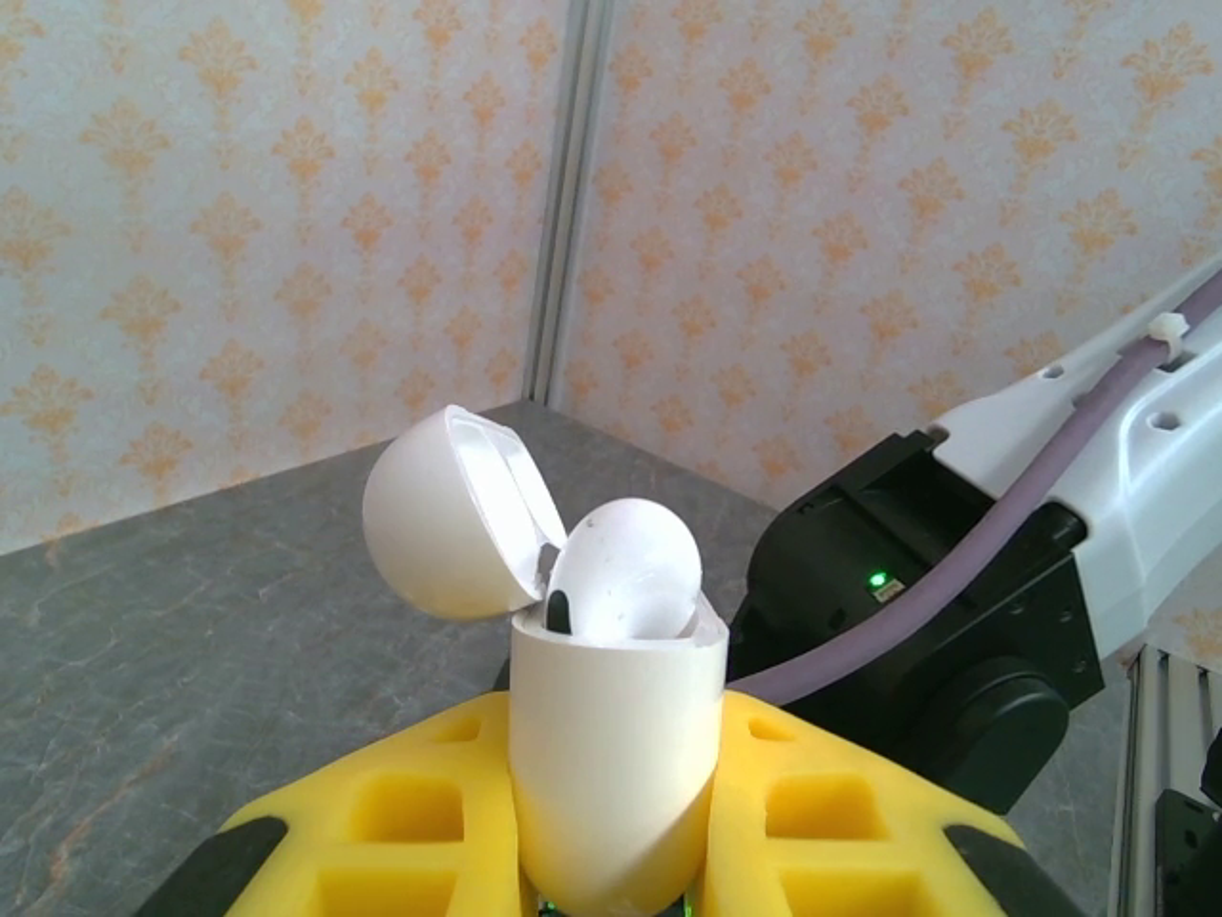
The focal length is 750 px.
<question>Jaw opening for the lid? Tell me briefly.</question>
<answer>Approximately 2.0 cm.</answer>
<question>What's the depth of the lid in this frame? Tell me briefly.</question>
<answer>The depth is 6.5 cm.</answer>
